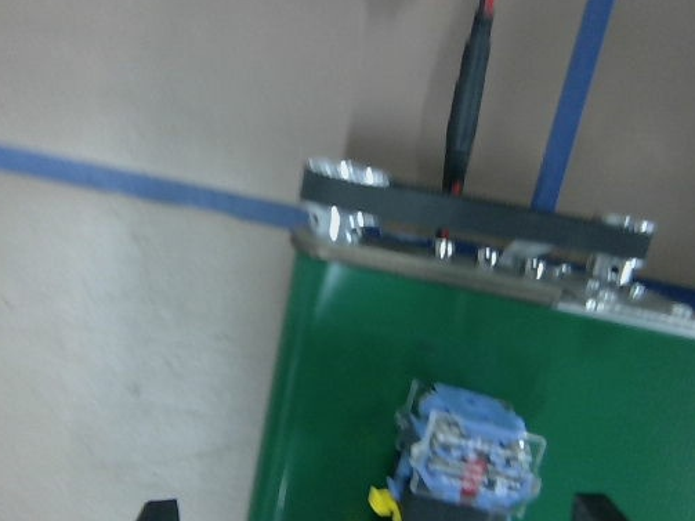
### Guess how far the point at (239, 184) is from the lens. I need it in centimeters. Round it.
28

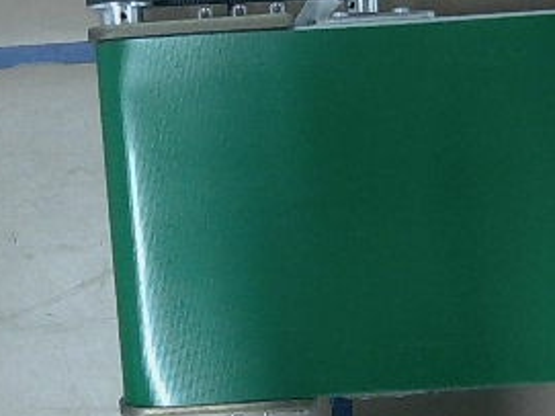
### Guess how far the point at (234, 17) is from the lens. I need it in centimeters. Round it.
37

